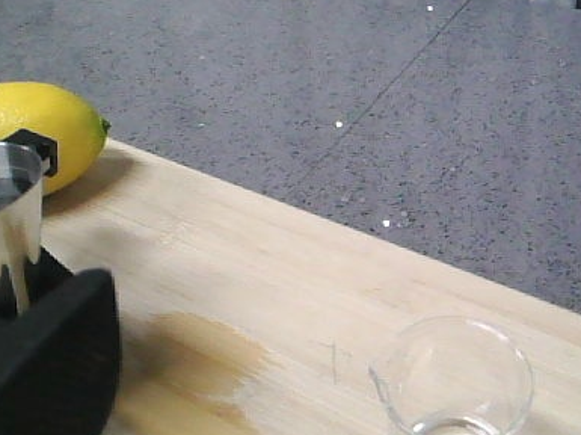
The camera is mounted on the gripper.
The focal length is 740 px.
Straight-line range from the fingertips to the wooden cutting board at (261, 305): 0.24 meters.
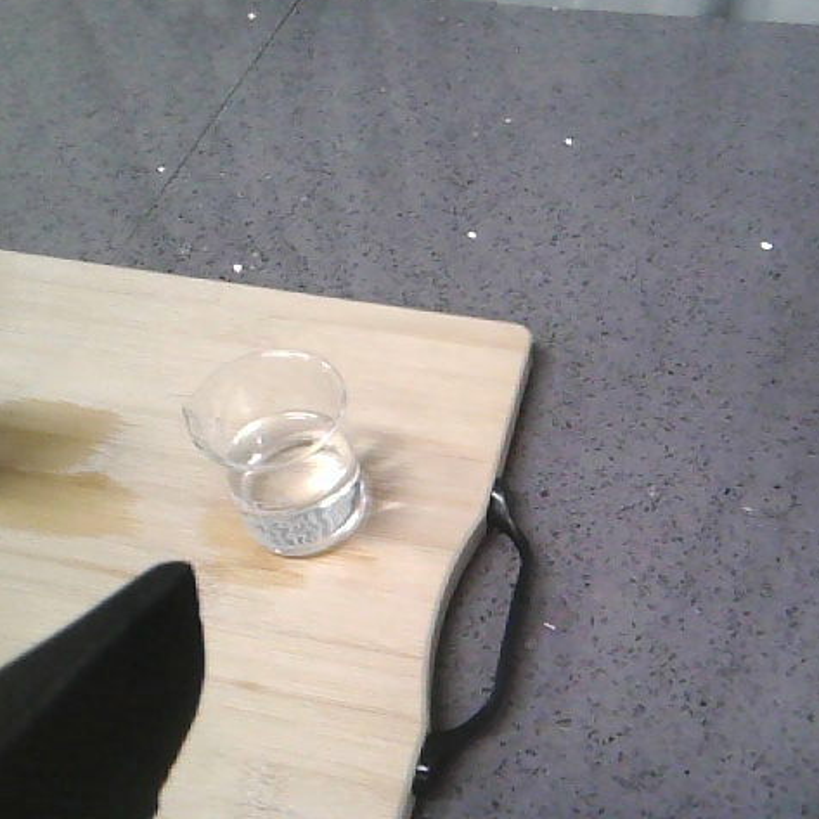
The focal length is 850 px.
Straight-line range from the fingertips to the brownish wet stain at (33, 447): 0.30 meters.
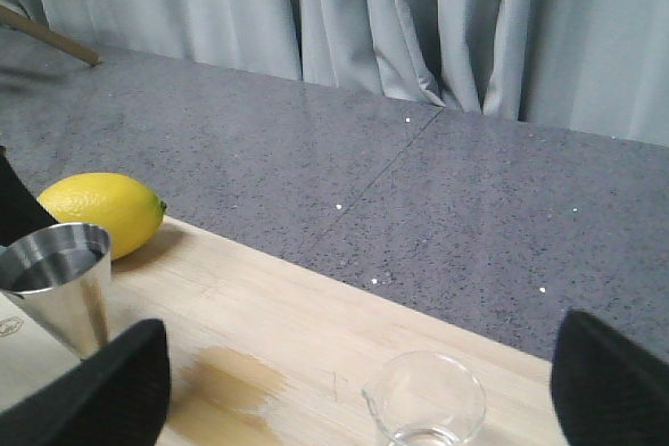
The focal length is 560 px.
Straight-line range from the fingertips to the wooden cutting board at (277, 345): 0.24 meters.
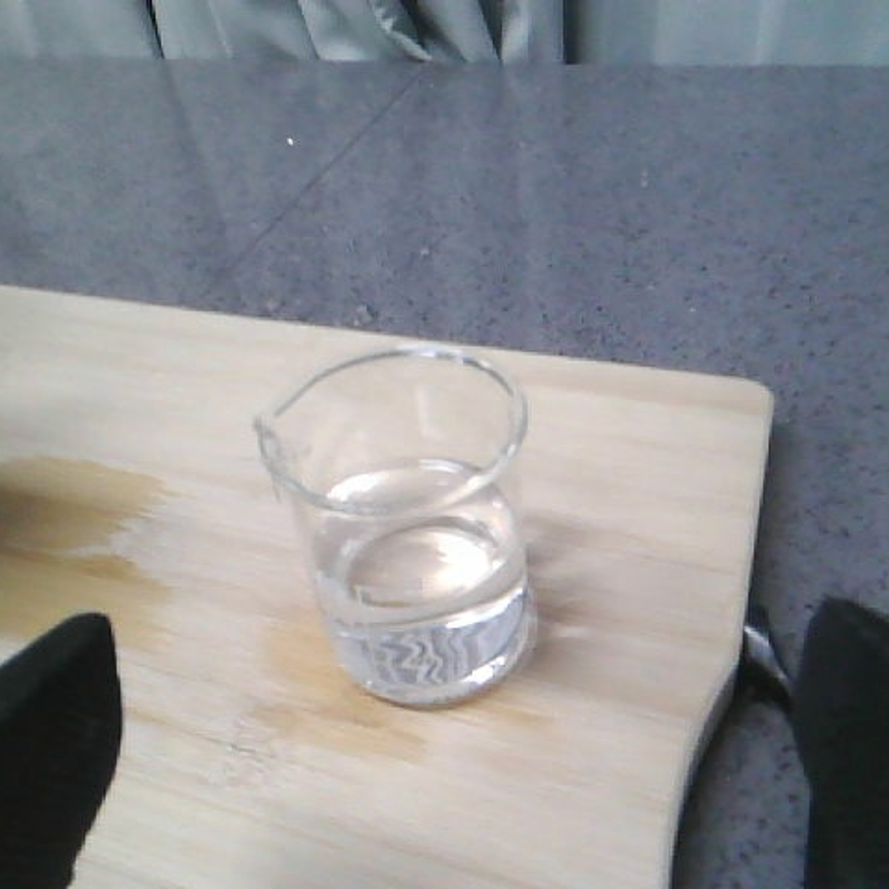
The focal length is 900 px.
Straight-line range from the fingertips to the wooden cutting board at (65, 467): 0.19 meters.
